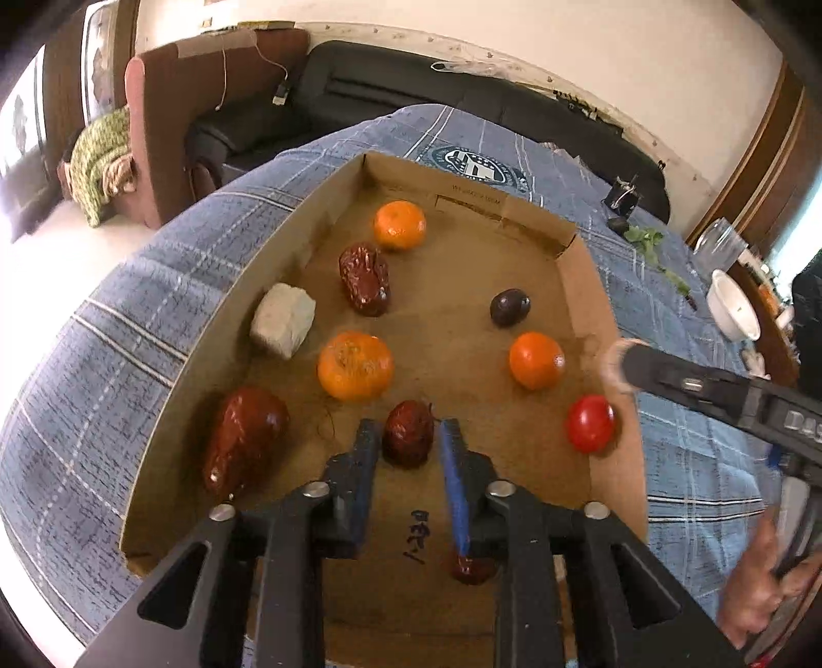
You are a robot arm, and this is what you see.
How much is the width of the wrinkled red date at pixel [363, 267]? 2.5 cm
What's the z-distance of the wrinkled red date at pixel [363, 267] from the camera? 16.1 cm
